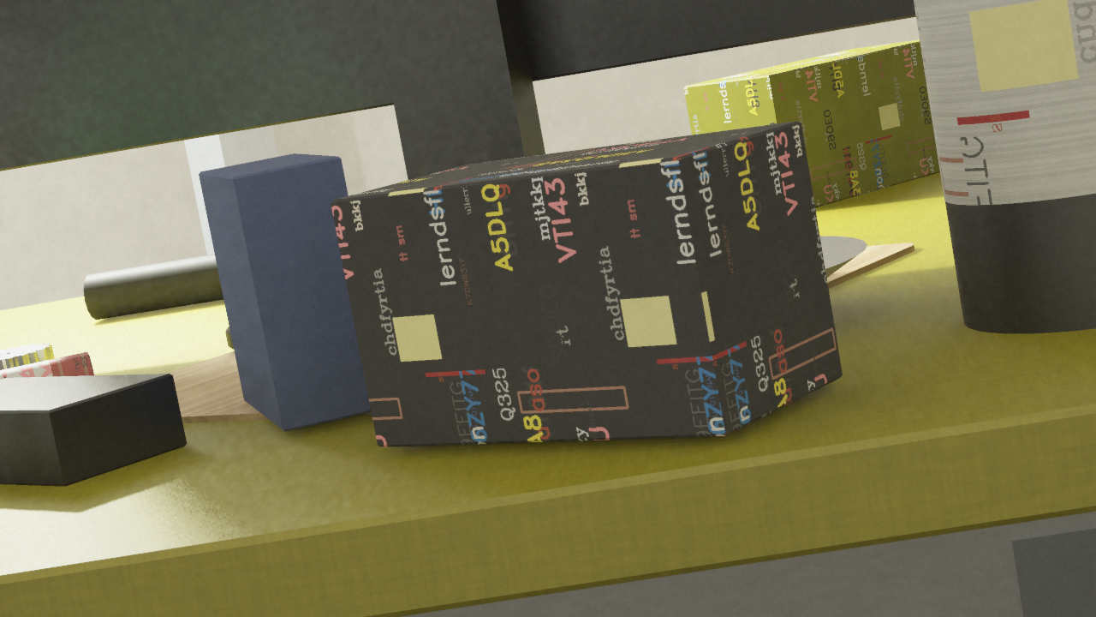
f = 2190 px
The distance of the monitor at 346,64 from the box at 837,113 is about 27.3 centimetres.
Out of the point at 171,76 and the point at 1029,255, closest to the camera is the point at 1029,255.
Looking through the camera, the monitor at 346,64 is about 97.4 centimetres away.
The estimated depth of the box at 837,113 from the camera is 111.0 centimetres.
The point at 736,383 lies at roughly 58.7 centimetres from the camera.
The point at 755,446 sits 57.5 centimetres from the camera.
